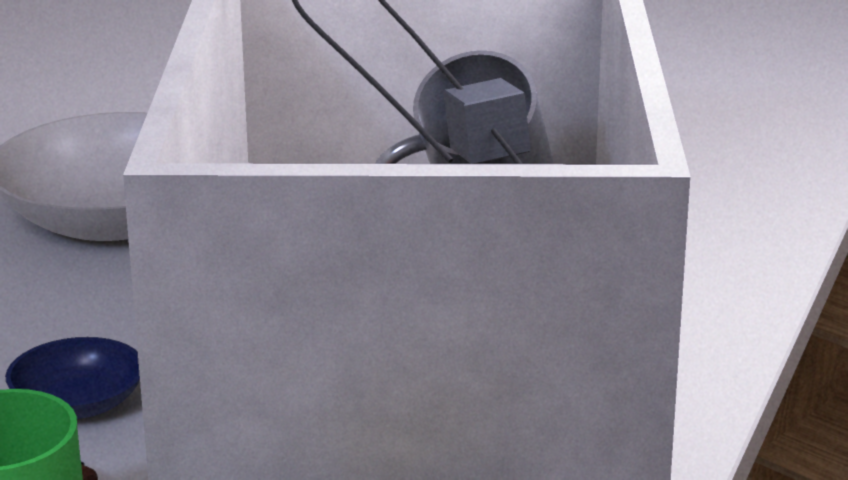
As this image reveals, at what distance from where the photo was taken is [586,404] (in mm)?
905

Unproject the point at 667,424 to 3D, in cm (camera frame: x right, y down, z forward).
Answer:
(11.9, 9.0, 90.9)

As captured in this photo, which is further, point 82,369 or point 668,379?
point 82,369

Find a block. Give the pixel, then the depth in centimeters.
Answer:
(486, 115), 102.8 centimeters

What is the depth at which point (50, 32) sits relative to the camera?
1.68 m

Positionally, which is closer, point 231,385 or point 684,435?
point 231,385

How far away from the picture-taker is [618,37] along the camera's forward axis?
1.08 meters

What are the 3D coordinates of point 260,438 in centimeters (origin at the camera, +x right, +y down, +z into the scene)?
(-8.1, 9.8, 91.7)

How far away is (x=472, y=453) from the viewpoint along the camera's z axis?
91.9 cm

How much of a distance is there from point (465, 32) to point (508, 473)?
380mm

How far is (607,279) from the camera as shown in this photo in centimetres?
87.5

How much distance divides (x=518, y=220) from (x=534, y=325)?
56 millimetres

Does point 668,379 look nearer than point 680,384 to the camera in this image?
Yes

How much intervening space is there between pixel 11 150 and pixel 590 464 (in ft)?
1.92

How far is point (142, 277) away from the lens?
0.88m

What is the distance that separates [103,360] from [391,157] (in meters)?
0.21

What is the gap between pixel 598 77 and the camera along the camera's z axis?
4.008 ft

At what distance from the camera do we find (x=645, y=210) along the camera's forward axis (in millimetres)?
859
